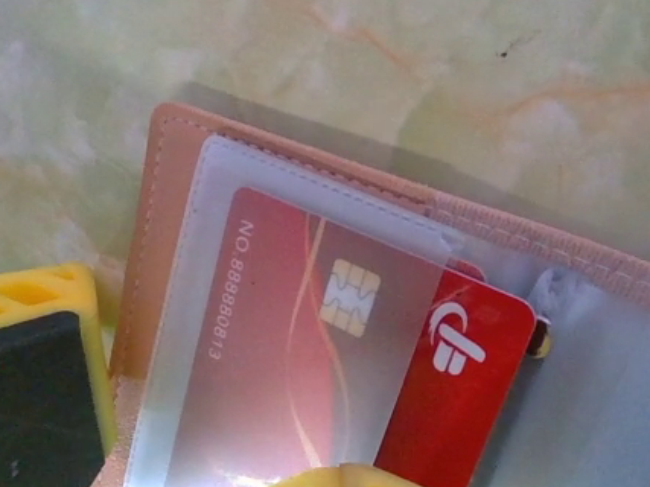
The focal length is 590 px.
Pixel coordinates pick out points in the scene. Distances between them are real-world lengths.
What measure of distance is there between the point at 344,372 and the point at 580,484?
0.130 feet

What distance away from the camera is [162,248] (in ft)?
0.406

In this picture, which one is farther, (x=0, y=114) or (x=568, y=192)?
(x=0, y=114)

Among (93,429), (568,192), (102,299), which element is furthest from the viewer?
(102,299)

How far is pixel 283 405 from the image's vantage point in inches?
4.27

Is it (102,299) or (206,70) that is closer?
(206,70)

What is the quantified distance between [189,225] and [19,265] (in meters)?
0.064

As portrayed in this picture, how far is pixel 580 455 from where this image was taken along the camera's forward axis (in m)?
0.083

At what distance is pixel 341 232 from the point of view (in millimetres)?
98

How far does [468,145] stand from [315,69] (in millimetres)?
31

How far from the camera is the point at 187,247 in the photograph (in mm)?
117

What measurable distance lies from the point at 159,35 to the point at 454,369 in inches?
3.48

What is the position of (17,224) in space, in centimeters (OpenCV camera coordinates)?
(-7.8, -0.5, 15.1)

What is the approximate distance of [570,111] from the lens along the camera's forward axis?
0.284 ft

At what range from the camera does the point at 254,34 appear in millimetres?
111

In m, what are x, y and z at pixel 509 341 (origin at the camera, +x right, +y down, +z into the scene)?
(0.027, 0.014, 0.085)

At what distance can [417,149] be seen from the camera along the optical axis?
3.86 inches

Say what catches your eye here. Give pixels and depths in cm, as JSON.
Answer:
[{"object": "brown card holder", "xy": [149, 276], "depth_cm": 12.6}, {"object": "red credit card", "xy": [454, 367], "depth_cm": 9.0}]
